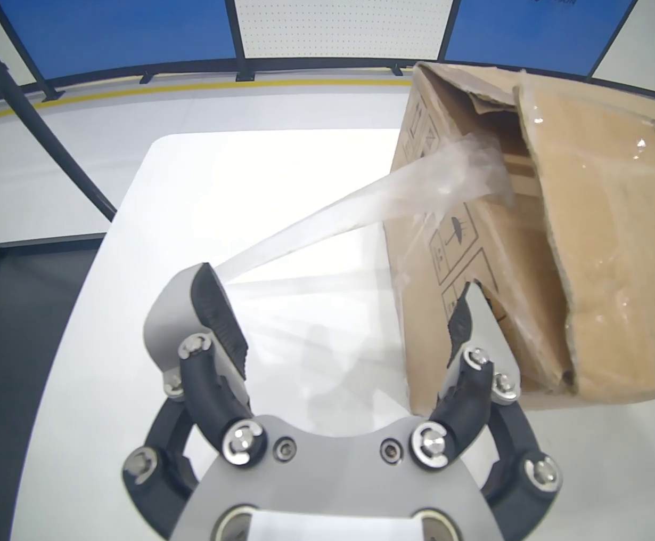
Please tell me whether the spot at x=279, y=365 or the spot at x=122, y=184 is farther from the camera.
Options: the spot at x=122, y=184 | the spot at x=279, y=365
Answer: the spot at x=122, y=184
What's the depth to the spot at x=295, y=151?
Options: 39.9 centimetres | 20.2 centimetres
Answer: 39.9 centimetres
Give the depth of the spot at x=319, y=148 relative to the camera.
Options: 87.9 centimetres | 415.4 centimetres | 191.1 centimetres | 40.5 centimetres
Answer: 40.5 centimetres
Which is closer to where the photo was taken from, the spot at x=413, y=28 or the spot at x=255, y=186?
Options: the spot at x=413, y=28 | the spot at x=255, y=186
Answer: the spot at x=255, y=186
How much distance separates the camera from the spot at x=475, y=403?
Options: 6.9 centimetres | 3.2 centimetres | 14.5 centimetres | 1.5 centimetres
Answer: 6.9 centimetres
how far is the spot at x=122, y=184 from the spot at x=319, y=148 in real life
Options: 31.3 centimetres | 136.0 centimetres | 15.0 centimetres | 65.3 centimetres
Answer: 136.0 centimetres
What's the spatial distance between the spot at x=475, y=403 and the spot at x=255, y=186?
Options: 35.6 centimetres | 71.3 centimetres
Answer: 35.6 centimetres
